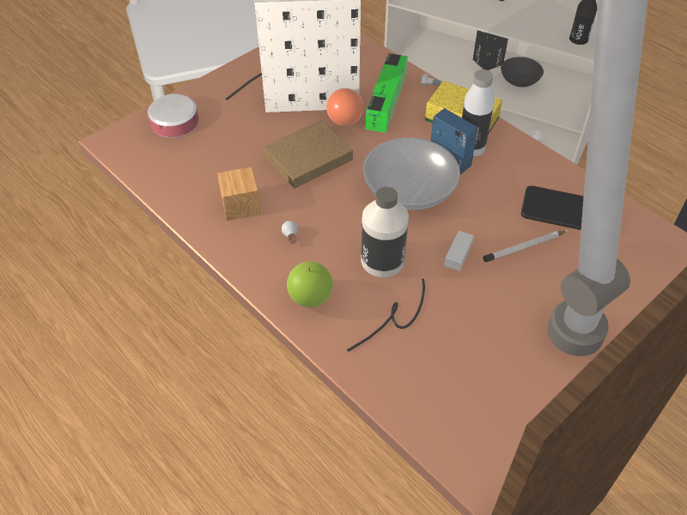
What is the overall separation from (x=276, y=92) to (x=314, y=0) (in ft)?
0.630

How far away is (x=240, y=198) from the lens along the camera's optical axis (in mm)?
1193

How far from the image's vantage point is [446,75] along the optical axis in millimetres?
2477

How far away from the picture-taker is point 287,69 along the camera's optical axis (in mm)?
1319

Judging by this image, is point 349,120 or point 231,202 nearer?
point 231,202

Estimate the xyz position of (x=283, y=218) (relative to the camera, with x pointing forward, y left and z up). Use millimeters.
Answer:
(1225, 95, 62)

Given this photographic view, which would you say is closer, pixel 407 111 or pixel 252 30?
pixel 407 111

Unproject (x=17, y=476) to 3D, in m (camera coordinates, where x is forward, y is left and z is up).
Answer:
(1.885, 0.799, -0.538)

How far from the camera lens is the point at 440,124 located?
1250 millimetres

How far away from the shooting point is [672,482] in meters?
1.872

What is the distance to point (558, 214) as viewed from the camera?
3.999ft

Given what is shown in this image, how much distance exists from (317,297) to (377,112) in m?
0.405

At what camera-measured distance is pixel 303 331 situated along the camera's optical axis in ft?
3.567

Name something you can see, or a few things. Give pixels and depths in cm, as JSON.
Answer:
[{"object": "bottle", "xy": [384, 234], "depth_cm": 107.4}, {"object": "box", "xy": [307, 154], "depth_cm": 128.6}, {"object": "can", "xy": [173, 116], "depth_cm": 133.0}]

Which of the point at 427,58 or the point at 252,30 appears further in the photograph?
the point at 427,58

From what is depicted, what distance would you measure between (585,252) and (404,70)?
0.617 meters

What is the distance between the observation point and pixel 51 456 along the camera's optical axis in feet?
6.295

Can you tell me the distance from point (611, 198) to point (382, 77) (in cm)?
61.3
